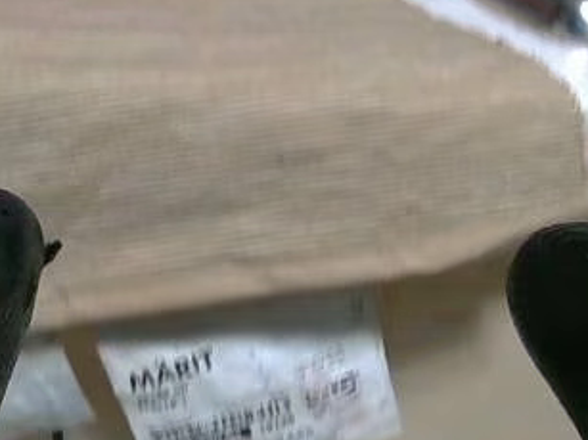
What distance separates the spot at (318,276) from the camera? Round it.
~19 cm
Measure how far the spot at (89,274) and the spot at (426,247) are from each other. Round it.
~8 cm
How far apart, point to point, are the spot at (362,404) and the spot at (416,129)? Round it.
~8 cm
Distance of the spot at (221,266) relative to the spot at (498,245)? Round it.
~7 cm
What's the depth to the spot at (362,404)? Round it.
~23 cm
